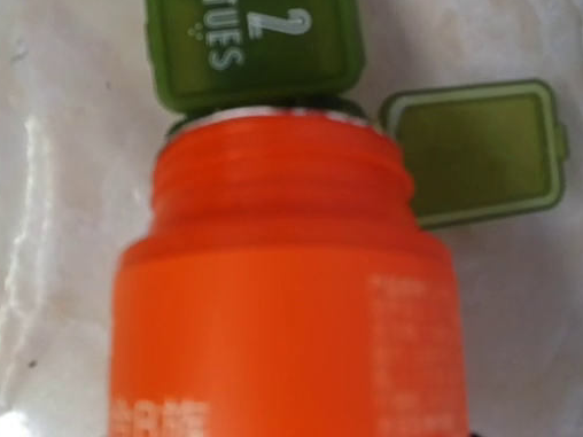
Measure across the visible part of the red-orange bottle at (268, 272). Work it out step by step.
Actual span ≈ 4.4 cm
Edge pixels: (119, 272), (452, 272)
Span in the image = 452 - 119 = 333 px
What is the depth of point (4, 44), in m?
0.13
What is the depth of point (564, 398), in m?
0.14
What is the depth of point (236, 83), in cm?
11.2
